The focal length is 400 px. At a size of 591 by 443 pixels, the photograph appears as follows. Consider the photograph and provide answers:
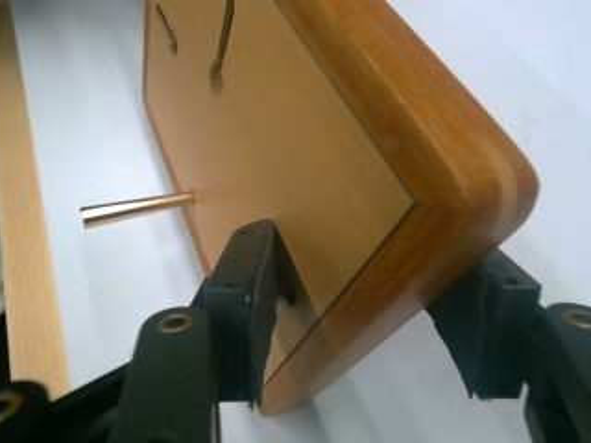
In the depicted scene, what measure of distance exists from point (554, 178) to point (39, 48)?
29.9 cm

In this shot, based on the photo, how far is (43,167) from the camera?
0.685ft

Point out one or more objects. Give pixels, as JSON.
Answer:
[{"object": "thin brass pin", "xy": [135, 205]}]

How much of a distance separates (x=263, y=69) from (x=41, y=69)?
217 mm

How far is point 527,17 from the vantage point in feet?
0.764

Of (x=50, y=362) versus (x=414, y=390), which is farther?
(x=50, y=362)

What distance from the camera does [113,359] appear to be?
0.531 ft

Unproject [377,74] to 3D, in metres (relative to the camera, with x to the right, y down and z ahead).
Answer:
(0.013, -0.023, 0.062)

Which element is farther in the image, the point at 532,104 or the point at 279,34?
the point at 532,104

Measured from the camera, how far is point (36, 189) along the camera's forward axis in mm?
220

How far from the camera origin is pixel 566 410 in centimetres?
6.0

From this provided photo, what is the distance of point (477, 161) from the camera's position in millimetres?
55

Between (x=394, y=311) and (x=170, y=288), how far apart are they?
0.121 metres

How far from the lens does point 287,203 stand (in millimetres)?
89

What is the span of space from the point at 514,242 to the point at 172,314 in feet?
0.503

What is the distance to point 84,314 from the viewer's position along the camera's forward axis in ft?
0.561

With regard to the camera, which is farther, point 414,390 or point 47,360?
point 47,360

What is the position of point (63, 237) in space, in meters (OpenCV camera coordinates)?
(-0.106, 0.007, 0.189)
